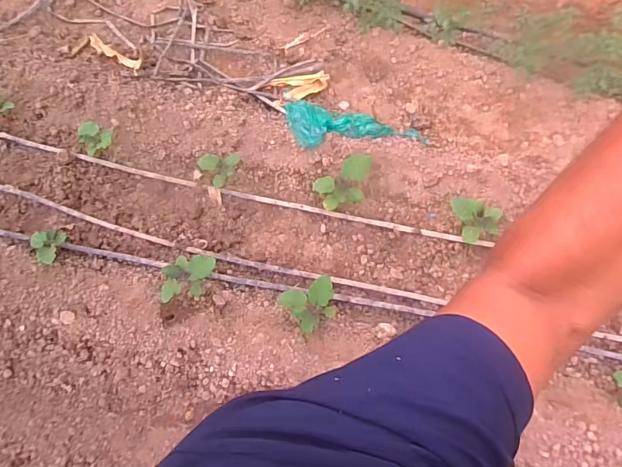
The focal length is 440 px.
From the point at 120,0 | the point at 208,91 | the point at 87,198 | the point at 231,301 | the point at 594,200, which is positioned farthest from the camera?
the point at 120,0

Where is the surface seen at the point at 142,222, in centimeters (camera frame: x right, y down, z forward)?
(-70.2, -4.7, 178.4)

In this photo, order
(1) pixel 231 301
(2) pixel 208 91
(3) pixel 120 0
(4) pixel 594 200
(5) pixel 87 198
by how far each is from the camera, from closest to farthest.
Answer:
(4) pixel 594 200 → (1) pixel 231 301 → (5) pixel 87 198 → (2) pixel 208 91 → (3) pixel 120 0

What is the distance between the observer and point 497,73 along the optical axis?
81.88 inches

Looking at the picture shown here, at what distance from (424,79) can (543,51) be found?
52.8 centimetres

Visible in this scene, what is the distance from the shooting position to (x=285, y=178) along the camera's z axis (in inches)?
72.93

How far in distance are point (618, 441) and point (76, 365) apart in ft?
5.90

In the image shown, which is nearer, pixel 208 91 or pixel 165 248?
pixel 165 248

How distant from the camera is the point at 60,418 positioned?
1455 millimetres

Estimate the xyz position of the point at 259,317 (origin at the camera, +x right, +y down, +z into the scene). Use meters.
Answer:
(-0.189, 0.308, 1.588)

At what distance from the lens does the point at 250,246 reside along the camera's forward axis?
1.77 metres

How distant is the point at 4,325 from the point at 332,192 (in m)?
1.31

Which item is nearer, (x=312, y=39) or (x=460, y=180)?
(x=460, y=180)

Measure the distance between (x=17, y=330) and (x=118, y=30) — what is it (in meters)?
1.50

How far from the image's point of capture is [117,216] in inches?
70.33

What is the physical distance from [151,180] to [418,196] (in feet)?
3.75

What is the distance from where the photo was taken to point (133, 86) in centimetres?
193.7

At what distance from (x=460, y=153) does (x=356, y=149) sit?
42.8cm

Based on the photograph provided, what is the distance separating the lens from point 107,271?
1650 mm

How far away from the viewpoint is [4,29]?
2138mm

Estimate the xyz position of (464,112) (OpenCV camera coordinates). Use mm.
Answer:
(709, -560, 2074)

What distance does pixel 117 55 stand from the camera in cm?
202.3

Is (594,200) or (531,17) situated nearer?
(594,200)
